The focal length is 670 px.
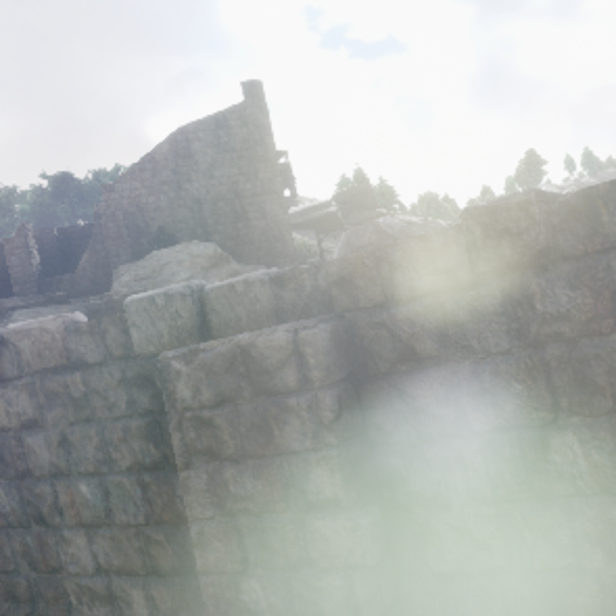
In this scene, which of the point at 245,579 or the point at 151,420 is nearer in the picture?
the point at 245,579

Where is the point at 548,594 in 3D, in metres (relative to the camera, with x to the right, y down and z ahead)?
(1.34, 1.61, 3.48)

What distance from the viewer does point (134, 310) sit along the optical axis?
4.94 metres

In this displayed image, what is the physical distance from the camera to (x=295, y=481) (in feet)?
13.2

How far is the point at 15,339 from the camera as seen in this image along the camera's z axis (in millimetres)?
5930

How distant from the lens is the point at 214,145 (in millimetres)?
43636

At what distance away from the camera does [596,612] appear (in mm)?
3328

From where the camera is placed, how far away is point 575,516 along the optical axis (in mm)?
3338

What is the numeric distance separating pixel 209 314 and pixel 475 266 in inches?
74.4

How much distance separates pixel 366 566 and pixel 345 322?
56.4 inches

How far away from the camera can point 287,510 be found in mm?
4064

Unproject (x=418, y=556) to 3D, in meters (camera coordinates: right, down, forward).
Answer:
(0.68, 1.52, 3.95)

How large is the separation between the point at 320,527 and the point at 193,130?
4200 cm

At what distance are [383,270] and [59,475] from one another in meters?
3.44

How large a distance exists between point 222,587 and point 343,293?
2076mm

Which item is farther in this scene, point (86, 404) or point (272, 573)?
point (86, 404)

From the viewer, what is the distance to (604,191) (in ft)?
10.2

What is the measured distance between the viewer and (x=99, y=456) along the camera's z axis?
5.51 meters

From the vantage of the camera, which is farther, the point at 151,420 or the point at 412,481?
the point at 151,420

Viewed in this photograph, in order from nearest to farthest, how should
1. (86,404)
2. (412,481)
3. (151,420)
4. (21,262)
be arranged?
(412,481), (151,420), (86,404), (21,262)

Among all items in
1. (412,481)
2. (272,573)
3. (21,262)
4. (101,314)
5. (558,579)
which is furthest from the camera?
(21,262)

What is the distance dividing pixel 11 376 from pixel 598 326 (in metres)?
4.75

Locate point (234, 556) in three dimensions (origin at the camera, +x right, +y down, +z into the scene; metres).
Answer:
(-0.43, 1.58, 4.34)
